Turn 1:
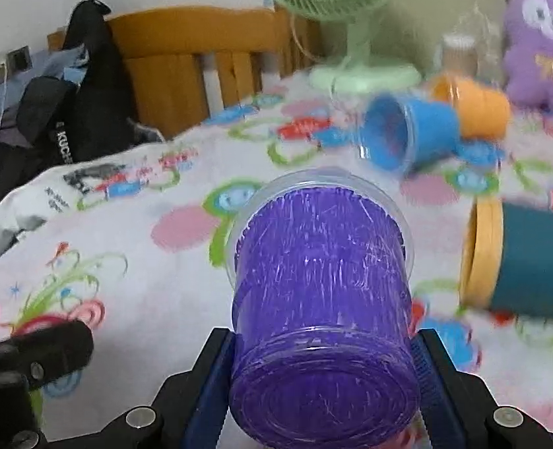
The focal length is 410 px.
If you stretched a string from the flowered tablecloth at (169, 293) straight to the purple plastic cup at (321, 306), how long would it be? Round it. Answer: 18 centimetres
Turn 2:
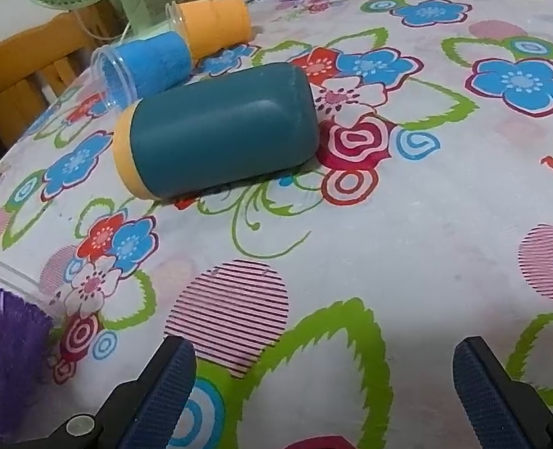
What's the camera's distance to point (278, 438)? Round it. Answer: Point (278, 438) sits about 13 centimetres away.
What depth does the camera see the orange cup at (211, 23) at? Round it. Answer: Somewhere near 38 centimetres.
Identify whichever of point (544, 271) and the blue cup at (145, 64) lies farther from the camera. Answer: The blue cup at (145, 64), I'd say.
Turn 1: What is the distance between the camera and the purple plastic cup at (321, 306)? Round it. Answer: About 10 centimetres.
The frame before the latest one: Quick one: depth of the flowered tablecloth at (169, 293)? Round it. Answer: Maybe 26 centimetres.
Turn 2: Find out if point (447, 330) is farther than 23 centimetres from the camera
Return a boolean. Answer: False
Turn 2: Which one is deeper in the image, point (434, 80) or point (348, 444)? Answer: My answer is point (434, 80).
